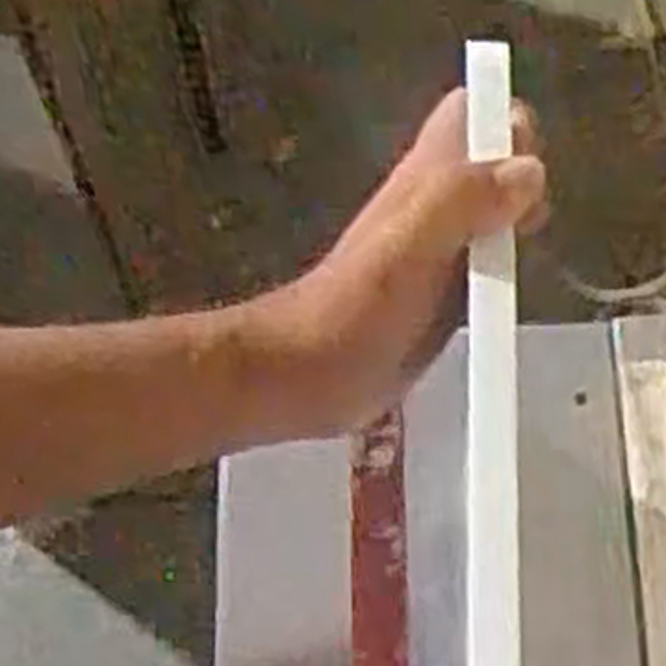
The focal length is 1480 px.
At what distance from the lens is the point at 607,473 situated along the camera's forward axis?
2.562 feet

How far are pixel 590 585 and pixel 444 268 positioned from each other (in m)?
0.294

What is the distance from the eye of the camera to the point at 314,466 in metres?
0.929

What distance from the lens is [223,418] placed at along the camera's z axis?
56.6cm

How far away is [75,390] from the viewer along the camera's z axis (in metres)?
0.565

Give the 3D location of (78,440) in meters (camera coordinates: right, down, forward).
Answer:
(-0.097, 0.042, 0.572)

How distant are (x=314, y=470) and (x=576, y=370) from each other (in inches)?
7.93

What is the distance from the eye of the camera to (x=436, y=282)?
52.3 centimetres

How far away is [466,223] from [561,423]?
31.2 centimetres

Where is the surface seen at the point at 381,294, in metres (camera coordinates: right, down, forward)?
(0.018, -0.014, 0.532)

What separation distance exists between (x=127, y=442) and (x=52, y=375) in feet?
0.125

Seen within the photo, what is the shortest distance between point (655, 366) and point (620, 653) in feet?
0.533

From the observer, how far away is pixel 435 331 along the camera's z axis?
53.1 centimetres

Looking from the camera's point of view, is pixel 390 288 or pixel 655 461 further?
pixel 655 461

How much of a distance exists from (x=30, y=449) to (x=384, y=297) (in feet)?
0.500

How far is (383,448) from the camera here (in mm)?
787

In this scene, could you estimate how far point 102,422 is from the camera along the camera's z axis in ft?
1.864

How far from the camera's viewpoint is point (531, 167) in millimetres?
500

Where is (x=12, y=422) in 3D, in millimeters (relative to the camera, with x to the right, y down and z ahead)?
(-121, 34, 569)

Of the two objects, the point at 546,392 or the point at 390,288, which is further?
the point at 546,392
